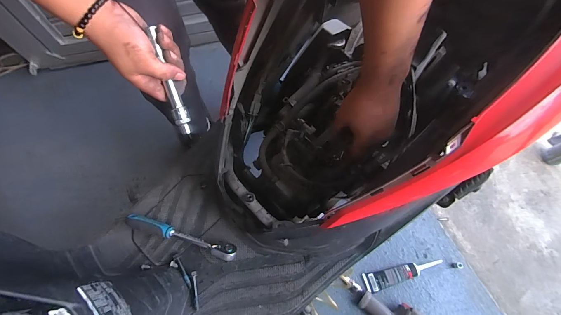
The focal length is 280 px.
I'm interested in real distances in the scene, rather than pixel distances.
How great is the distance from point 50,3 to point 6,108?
1013 millimetres

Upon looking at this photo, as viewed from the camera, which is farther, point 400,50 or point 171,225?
point 171,225

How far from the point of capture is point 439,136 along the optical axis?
38.7 centimetres

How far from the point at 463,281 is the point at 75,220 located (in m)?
1.19

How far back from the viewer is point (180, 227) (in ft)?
1.95

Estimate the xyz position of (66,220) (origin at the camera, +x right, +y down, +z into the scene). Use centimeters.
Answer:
(-65.5, 19.2, 85.9)

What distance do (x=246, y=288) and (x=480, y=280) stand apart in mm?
744

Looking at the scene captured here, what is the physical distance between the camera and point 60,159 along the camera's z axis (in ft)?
3.12

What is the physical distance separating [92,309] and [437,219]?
928 millimetres

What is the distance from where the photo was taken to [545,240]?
0.90 metres

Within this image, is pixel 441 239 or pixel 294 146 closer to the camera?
pixel 294 146

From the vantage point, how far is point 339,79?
562 millimetres

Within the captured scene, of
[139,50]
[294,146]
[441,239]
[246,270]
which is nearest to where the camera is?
[139,50]

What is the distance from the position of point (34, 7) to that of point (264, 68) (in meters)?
0.87

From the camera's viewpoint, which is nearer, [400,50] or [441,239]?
[400,50]

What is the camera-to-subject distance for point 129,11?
357mm

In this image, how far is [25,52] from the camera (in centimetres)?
96.4

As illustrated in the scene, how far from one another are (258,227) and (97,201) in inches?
24.97

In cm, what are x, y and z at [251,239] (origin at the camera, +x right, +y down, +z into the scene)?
(-5.9, 16.8, 57.7)

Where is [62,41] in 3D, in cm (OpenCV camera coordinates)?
(-75.6, -40.5, 97.7)

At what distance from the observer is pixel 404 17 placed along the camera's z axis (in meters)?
0.32

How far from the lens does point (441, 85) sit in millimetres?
550

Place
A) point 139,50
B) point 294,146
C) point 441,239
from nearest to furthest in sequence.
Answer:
point 139,50, point 294,146, point 441,239
